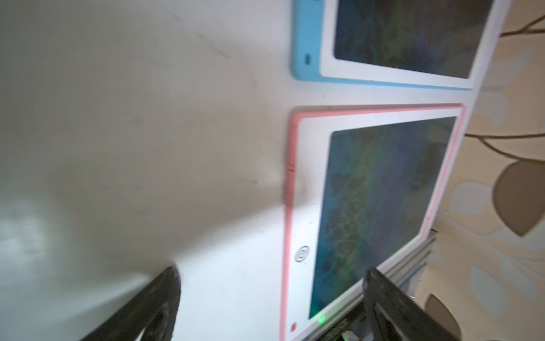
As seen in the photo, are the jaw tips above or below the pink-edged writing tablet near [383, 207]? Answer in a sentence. In the photo, the jaw tips are below the pink-edged writing tablet near [383, 207].
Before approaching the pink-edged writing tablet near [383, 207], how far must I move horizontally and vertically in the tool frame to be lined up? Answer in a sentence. To center the pink-edged writing tablet near [383, 207] on the tool axis, the gripper moves 0.11 metres right and 0.03 metres down.
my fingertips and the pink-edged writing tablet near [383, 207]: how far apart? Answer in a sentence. The gap from the gripper tips to the pink-edged writing tablet near [383, 207] is around 0.15 metres.
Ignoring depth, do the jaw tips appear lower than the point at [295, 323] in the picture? No.
